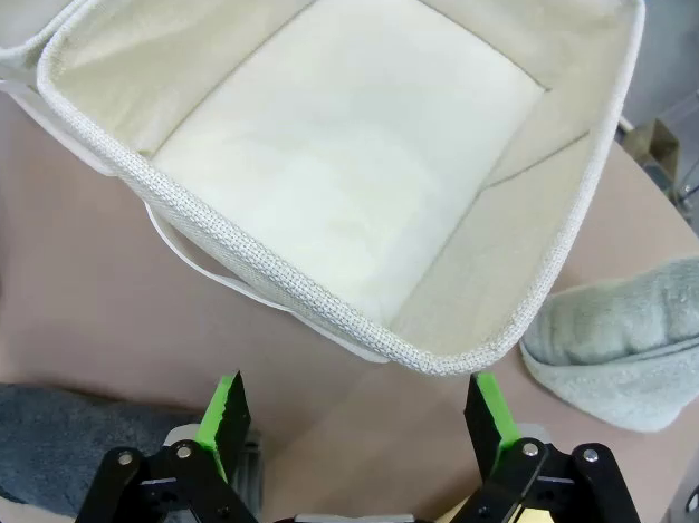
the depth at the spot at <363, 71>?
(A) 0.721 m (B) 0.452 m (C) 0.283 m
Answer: (C)
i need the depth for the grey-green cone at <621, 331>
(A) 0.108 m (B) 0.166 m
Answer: (B)
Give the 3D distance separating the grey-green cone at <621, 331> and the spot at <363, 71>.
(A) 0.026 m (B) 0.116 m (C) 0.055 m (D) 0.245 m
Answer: (D)
